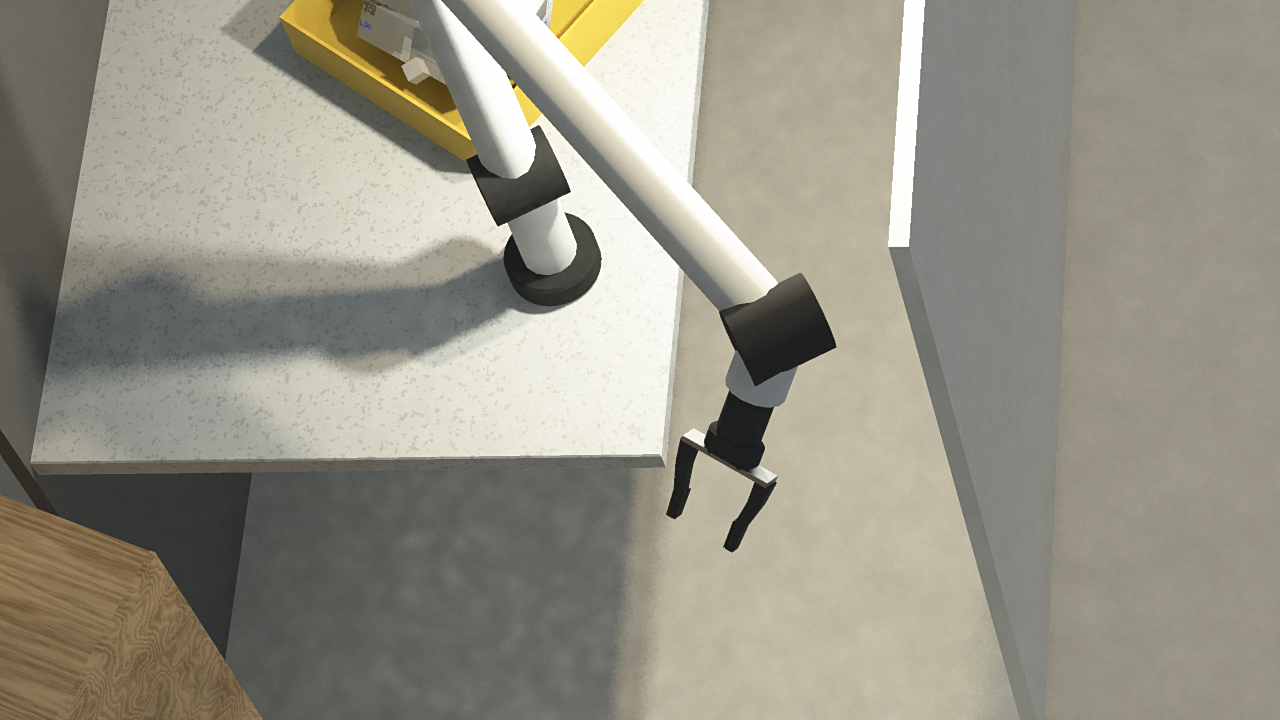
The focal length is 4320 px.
- So how far is the block at (415, 70) from the point at (535, 227)? In feet, please.
- ~1.0 feet
- How far apart are the point at (466, 281) and the point at (43, 231) in real space, point to point? In feet, please.
- ~1.6 feet
- I need the actual distance from the point at (1239, 320) to the point at (956, 254), not the on-screen one. In feet, please.
- ~3.3 feet
